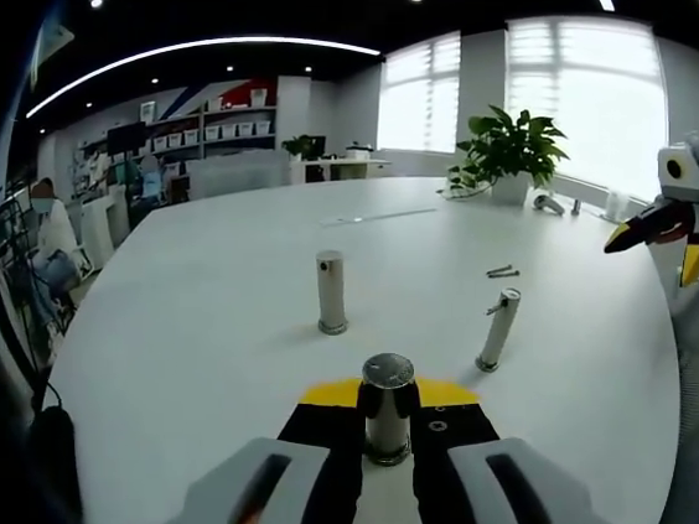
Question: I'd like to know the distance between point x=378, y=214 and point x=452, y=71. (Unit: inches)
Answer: Roughly 126.5 in.

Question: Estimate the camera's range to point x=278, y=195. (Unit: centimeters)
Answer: Close to 82.5 cm.

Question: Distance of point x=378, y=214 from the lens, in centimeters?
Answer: Approximately 55.7 cm.

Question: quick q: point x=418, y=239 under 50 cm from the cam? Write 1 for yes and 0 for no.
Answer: 1

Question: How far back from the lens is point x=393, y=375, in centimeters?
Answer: About 9.2 cm from the camera.

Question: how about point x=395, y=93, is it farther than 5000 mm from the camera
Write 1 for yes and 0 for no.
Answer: 0

